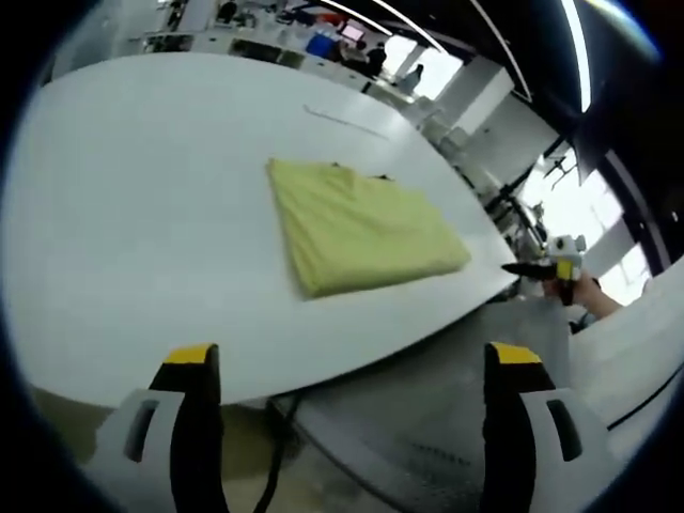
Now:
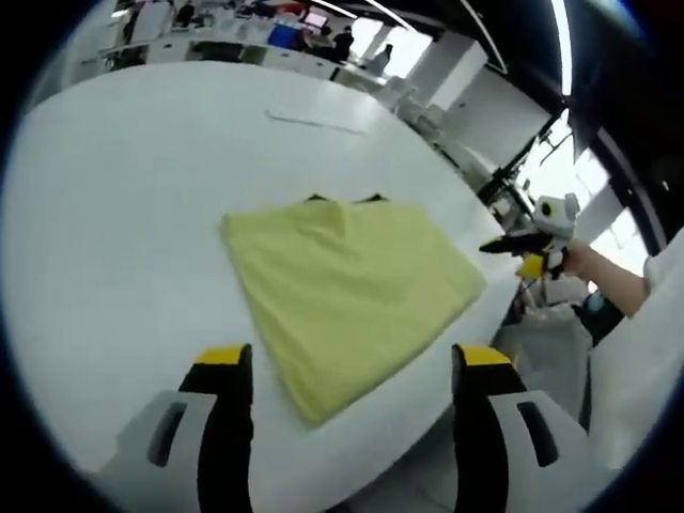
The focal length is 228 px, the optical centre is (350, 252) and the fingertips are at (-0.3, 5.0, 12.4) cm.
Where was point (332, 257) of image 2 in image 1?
[345, 200]
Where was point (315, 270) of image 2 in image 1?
[331, 203]
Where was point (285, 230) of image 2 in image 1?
[313, 176]
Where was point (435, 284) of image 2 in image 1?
[423, 240]
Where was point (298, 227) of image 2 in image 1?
[322, 177]
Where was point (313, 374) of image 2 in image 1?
[321, 260]
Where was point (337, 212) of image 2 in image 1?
[350, 175]
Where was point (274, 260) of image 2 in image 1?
[302, 190]
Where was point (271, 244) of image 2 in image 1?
[303, 181]
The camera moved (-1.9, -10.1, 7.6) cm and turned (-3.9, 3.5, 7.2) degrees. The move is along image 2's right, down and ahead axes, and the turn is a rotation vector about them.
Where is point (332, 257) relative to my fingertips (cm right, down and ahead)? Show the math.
Match in image 1: (345, 200)
Lens distortion: small
With the camera's turn undone = (345, 200) rotated by (3.9, -3.5, -7.2) degrees = (323, 185)
Disparity in y = 185 − 257 = -72 px
Pixels from centre = 185 − 252 = -67 px
Depth = (focal length × move down − pixels from centre × move ahead) / disparity = (228 × (-10.1) − (-67) × 7.6) / (-72) = (-2302.8 − (-509.2)) / (-72) = -1793.6 / (-72) = 24.9 cm
Right of the camera = (x − centre x) × depth / focal length = (332 − 350) × 24.9 / 228 = -2.0 cm
Down from the camera = (y − centre y) × depth / focal length = (257 − 252) × 24.9 / 228 = 0.5 cm
From the fingertips = (right, down, depth) − fingertips = (-2.0, 0.5, 24.9) − (-0.3, 5.0, 12.4) = (-1.7, -4.5, 12.5) cm
Would closing now pinch that exact spot? no
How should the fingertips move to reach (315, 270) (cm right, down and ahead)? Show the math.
Match in image 1: (331, 203)
Lens distortion: small
With the camera's turn undone = (331, 203) rotated by (3.9, -3.5, -7.2) degrees = (309, 190)
Disparity in y = 190 − 270 = -80 px
Pixels from centre = 190 − 252 = -62 px
Depth = (focal length × move down − pixels from centre × move ahead) / disparity = (228 × (-10.1) − (-62) × 7.6) / (-80) = (-2302.8 − (-471.2)) / (-80) = -1831.6 / (-80) = 22.9 cm
Right of the camera = (x − centre x) × depth / focal length = (315 − 350) × 22.9 / 228 = -3.5 cm
Down from the camera = (y − centre y) × depth / focal length = (270 − 252) × 22.9 / 228 = 1.8 cm
From the fingertips = (right, down, depth) − fingertips = (-3.5, 1.8, 22.9) − (-0.3, 5.0, 12.4) = (-3.2, -3.2, 10.5) cm
Would closing now pinch that exact spot? no
